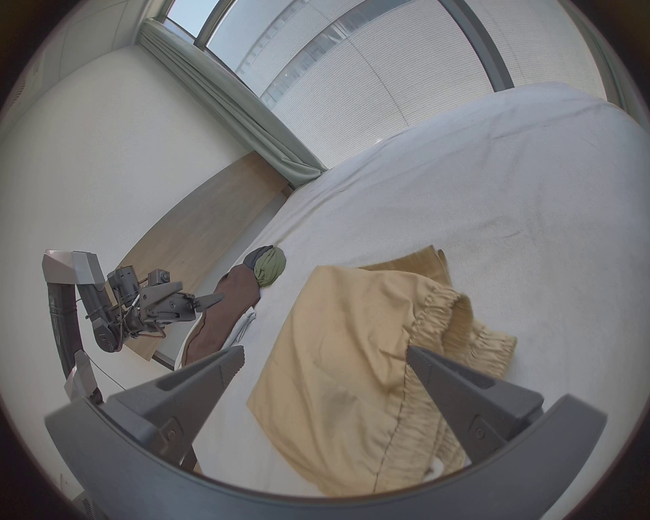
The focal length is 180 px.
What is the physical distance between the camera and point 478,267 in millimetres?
146

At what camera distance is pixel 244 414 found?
0.668 ft

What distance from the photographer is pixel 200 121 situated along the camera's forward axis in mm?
921

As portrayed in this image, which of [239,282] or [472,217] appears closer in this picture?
[472,217]

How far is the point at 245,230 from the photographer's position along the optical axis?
1.058 metres

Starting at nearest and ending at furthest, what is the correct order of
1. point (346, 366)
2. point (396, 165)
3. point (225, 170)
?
point (346, 366) → point (396, 165) → point (225, 170)

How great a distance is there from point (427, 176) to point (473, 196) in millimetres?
139

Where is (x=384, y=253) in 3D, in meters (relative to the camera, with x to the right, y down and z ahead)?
(0.092, -0.012, 0.258)

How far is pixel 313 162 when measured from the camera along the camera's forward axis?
116.3cm

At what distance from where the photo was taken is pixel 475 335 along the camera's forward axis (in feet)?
0.362

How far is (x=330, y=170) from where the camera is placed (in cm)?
108.9

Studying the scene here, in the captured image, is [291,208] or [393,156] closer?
[393,156]

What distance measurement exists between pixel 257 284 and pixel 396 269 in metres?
0.401

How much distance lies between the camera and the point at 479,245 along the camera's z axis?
0.519ft

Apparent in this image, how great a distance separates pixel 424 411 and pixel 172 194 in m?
1.286

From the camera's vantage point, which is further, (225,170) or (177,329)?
(225,170)

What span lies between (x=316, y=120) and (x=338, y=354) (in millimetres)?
1353

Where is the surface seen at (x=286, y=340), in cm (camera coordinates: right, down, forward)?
(-4.7, 10.1, 21.2)

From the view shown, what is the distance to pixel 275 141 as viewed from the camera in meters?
1.065

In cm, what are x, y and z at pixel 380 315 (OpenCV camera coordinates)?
(5.6, 5.3, 16.4)

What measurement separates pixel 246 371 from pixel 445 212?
0.428m

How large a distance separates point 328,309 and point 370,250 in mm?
126

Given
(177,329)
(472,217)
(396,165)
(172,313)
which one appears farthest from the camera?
(177,329)
